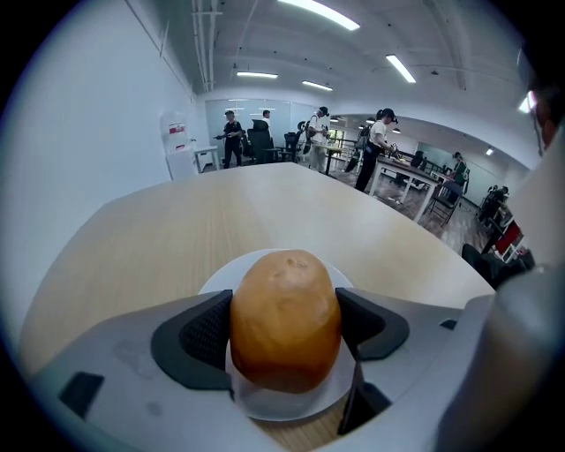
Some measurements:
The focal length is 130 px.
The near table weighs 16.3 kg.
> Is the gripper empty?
No, it's holding something
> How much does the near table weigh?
16.3 kg
> Which object, the spot at (184, 155) or the round plate @ (217, 281), has more distance to the camera?
That's the spot at (184, 155).
> Give me the range from the camera to the spot at (317, 131). Use millimeters.
It's about 2523 mm away.
> Is it the spot at (320, 164) or the spot at (401, 241) that's farther from the camera?
I think the spot at (320, 164).
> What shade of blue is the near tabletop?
Tan
> Can you tell if the spot at (273, 177) is closer to the camera than the spot at (180, 133)? (yes/no)
Yes.
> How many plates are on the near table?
Just one
